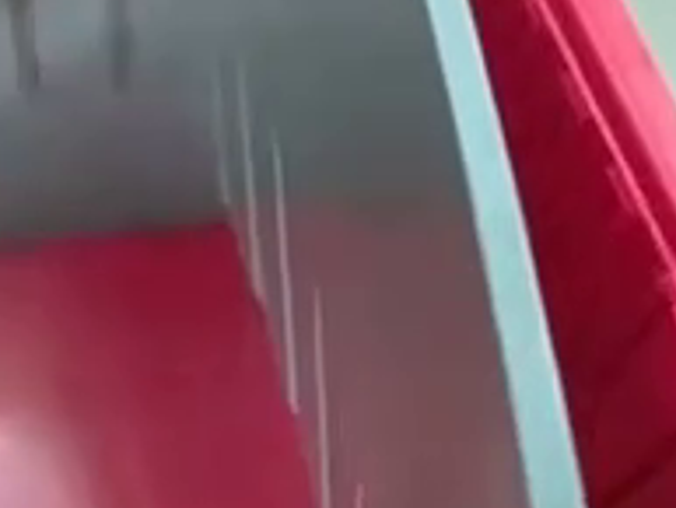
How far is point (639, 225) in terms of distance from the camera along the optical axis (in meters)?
0.29

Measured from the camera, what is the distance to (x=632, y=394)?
301 millimetres

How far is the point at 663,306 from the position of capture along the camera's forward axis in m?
0.29

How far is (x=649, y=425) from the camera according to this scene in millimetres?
294

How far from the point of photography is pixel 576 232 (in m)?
0.32
